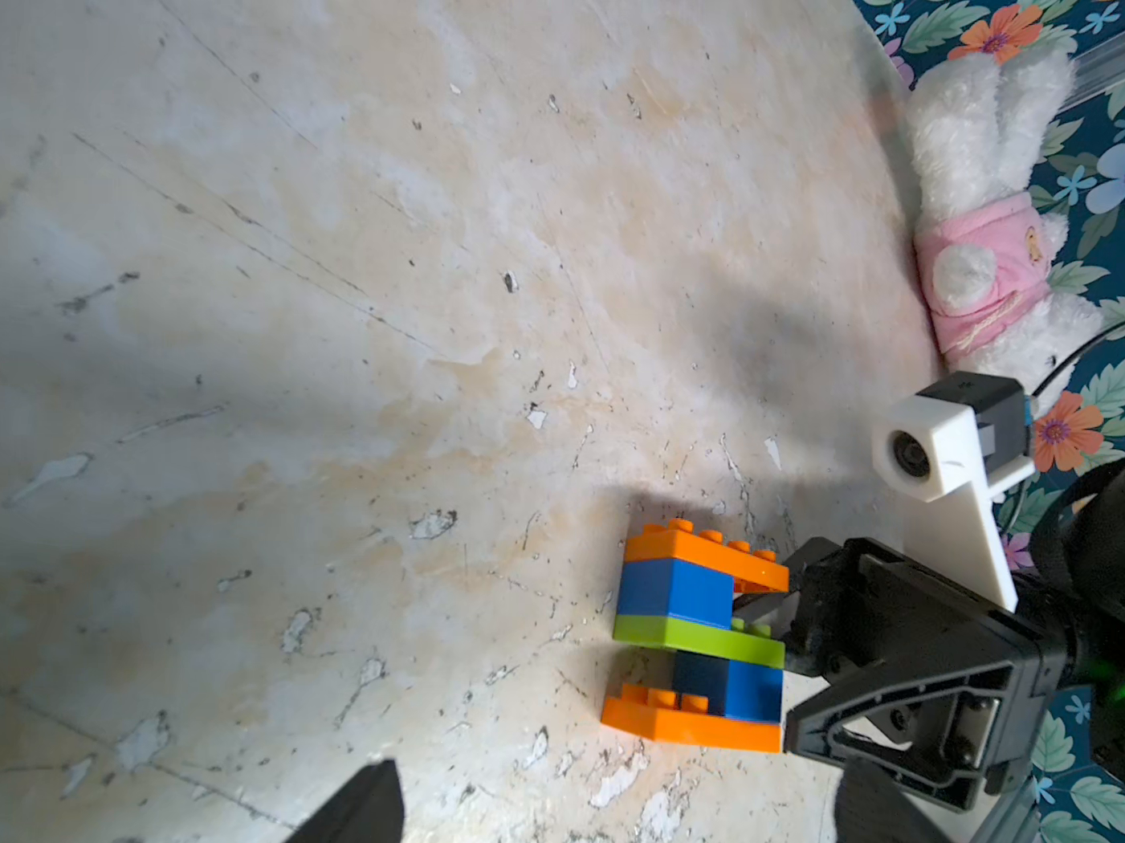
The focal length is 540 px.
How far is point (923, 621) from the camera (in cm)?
21.1
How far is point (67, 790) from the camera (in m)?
0.106
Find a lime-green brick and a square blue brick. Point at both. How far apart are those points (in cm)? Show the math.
Lime-green brick: at (646, 630), depth ≈ 19.6 cm
Square blue brick: at (666, 587), depth ≈ 19.4 cm
Offset across the image ≈ 1.7 cm
Depth offset = 19.6 - 19.4 = 0.2 cm
Straight-line distance = √(offset across the image² + depth offset²) = √(1.7² + 0.2²) = 1.7 cm
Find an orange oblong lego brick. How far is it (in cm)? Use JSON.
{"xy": [758, 573], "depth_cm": 22.1}
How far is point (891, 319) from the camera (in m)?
0.476
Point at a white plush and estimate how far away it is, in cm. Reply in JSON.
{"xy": [983, 108], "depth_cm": 44.4}
